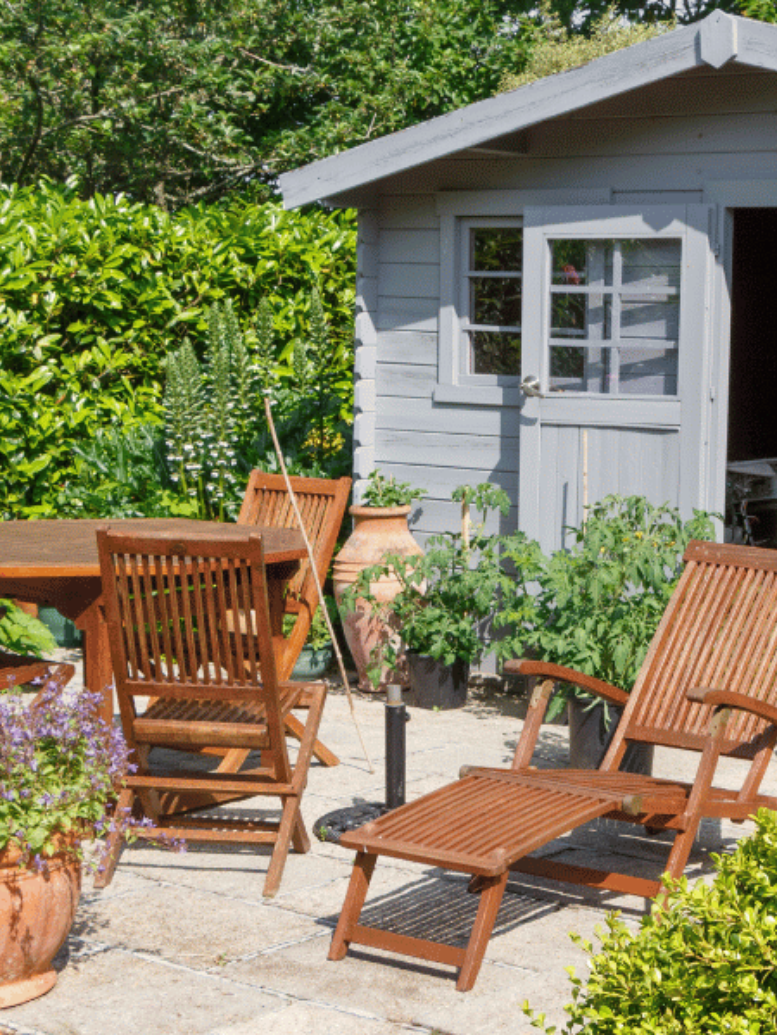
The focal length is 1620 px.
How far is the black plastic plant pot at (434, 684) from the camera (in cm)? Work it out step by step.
Endpoints: (409, 674), (469, 674)
Actual size ≈ 27.4 cm
Apparent size = 469 − 409 = 60 px
Depth = focal length × actual size / apparent size = 1620 × 27.4 / 60 = 739.8 cm
